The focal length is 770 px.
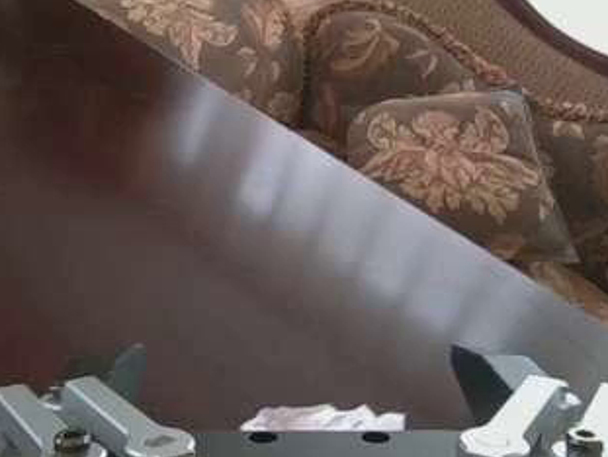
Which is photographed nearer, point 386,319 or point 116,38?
point 386,319

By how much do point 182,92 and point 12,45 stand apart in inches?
4.25

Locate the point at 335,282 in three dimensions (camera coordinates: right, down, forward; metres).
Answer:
(0.014, 0.025, 0.362)

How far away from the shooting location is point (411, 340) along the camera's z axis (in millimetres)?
343

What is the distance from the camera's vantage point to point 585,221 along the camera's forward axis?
1.367 m

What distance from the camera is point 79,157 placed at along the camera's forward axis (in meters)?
0.376

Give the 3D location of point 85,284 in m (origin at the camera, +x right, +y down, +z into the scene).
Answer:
(-0.087, 0.022, 0.301)

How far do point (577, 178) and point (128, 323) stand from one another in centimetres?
120.6

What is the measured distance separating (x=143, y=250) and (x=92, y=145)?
0.294 feet

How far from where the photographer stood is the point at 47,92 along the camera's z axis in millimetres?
422

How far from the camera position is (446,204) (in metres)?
1.229

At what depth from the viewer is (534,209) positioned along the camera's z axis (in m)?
1.242

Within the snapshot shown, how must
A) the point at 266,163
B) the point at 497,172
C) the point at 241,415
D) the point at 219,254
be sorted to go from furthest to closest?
the point at 497,172 → the point at 266,163 → the point at 219,254 → the point at 241,415

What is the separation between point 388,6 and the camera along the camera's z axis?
151.3 cm

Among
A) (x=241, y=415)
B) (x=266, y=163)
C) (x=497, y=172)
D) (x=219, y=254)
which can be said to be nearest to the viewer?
(x=241, y=415)

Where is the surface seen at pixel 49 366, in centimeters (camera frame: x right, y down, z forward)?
(-8.7, 4.7, 26.0)

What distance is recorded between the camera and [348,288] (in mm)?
361

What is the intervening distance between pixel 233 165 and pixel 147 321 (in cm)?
14.7

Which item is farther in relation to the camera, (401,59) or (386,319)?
(401,59)

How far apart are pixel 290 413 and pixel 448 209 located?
974 mm

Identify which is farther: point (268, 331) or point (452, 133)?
point (452, 133)

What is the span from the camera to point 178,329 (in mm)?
298

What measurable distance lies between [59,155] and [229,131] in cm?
11.6
